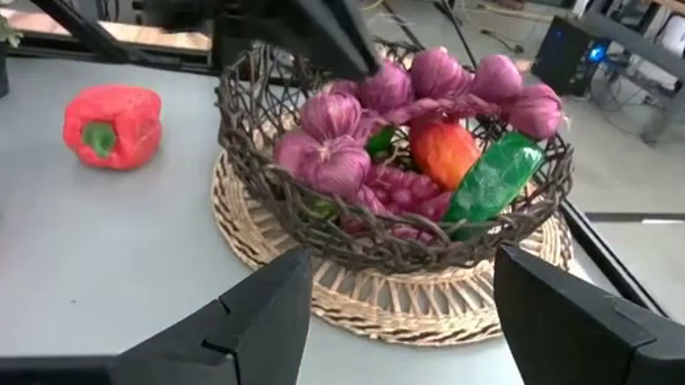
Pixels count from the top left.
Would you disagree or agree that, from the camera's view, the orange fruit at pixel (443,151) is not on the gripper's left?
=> Agree
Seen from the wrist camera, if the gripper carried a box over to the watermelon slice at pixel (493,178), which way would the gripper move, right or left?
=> Right
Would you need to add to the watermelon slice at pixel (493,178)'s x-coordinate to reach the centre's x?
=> No
